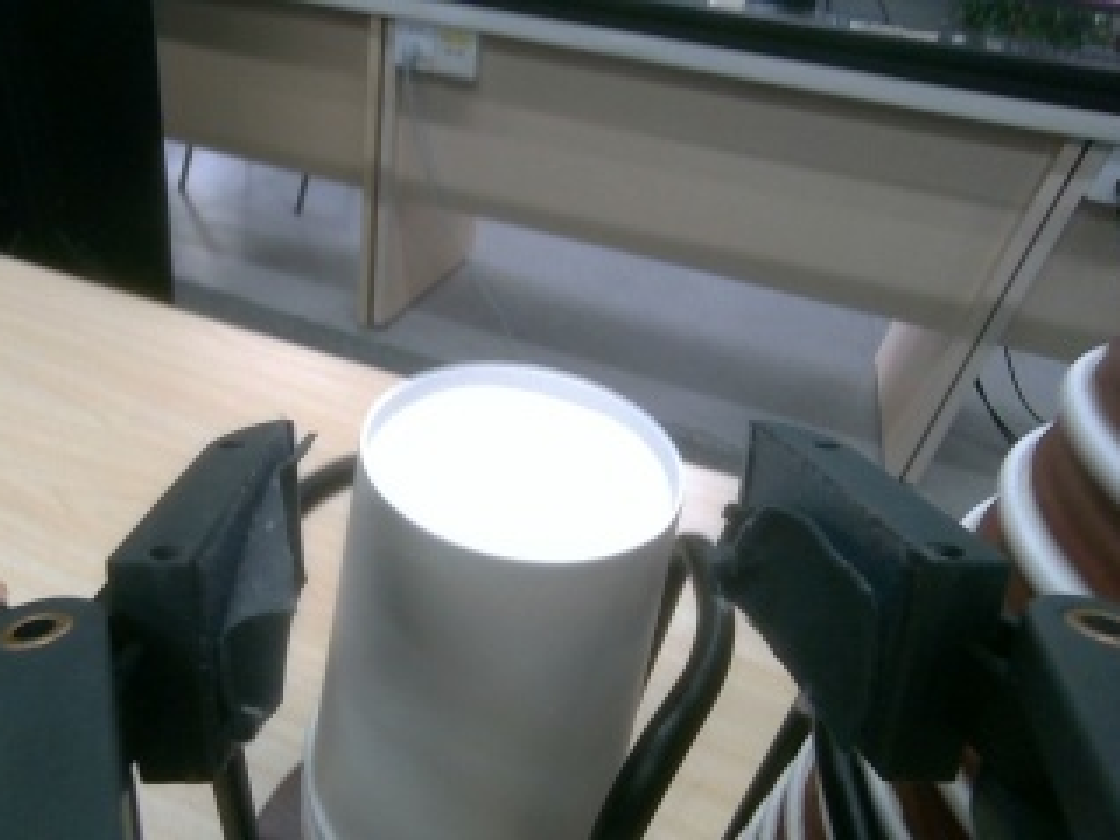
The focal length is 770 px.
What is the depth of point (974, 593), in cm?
6.6
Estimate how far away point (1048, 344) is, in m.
1.29
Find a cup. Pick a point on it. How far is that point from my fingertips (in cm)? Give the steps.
Where the fingertips would meet: pixel (511, 466), depth ≈ 11.2 cm
Cup: pixel (519, 470), depth ≈ 10.1 cm
Forward = object depth - fingertip depth = 10.1 - 11.2 = -1.1 cm
Right of the fingertips ≈ 0.0 cm
Down from the fingertips ≈ 0.0 cm
Straight-line distance = √(forward² + right² + down²) = √((-1.1)² + 0.0² + 0.0²) = 1.1 cm
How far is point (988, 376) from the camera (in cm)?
182.9
